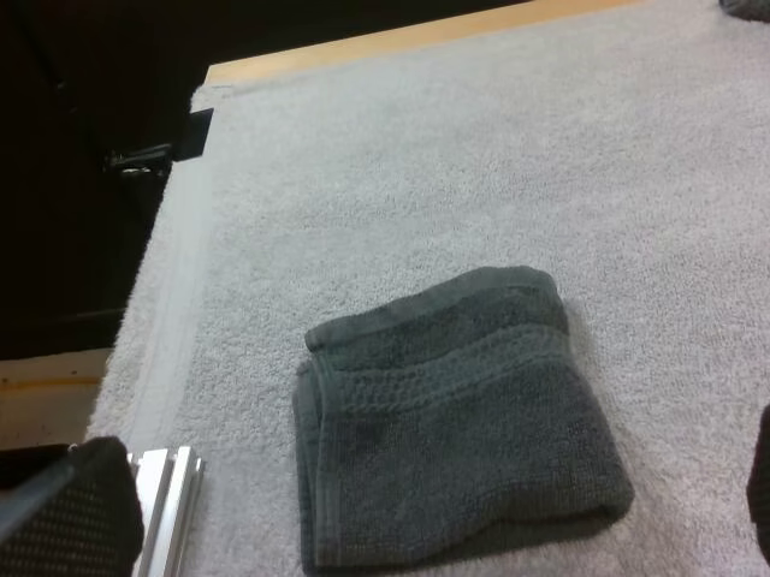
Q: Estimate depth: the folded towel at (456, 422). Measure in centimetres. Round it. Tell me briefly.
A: The folded towel at (456, 422) appears at a camera distance of 34 cm.
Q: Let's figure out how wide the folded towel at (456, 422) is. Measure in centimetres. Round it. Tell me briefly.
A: The breadth of the folded towel at (456, 422) is about 14 cm.
